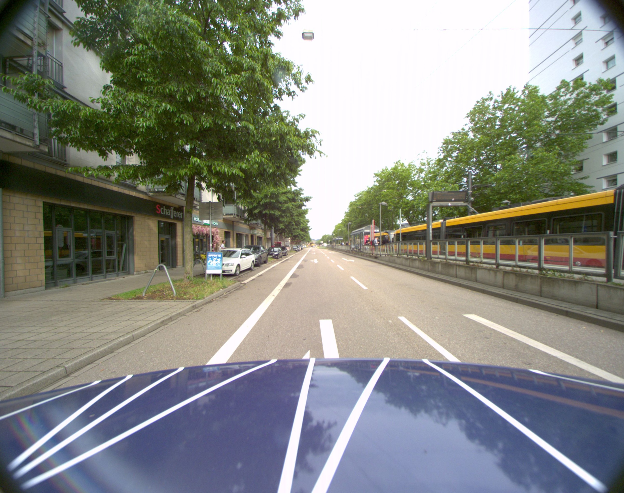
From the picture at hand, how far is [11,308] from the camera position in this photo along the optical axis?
5727mm

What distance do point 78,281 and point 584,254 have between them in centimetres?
2049

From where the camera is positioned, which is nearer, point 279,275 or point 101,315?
point 101,315

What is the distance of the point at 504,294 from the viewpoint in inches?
237

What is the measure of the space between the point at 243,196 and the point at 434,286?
9.46 meters

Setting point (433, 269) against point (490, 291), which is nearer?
point (490, 291)

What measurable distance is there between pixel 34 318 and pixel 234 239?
64.5 feet

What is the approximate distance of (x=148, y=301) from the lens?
21.3 ft

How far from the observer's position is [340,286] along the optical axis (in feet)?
29.3

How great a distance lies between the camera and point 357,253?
87.5 feet

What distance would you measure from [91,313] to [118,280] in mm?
6272

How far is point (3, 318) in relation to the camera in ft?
16.4

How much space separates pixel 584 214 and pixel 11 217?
2034cm

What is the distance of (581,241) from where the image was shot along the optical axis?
4.46 m

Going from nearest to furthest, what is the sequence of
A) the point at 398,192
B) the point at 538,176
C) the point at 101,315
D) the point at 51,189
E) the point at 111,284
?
1. the point at 101,315
2. the point at 51,189
3. the point at 111,284
4. the point at 538,176
5. the point at 398,192

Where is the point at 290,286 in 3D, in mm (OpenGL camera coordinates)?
(-979, -1581, -9323)

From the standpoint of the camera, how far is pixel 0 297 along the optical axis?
618 cm

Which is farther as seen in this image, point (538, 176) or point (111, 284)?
point (538, 176)

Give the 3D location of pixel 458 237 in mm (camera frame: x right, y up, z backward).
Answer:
(13425, 1086, -20317)

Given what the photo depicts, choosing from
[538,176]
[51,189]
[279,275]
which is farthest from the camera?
[538,176]

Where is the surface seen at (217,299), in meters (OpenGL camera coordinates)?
(-3.09, -1.63, -7.06)

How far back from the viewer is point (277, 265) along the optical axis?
19.1 meters

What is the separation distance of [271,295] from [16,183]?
326 inches
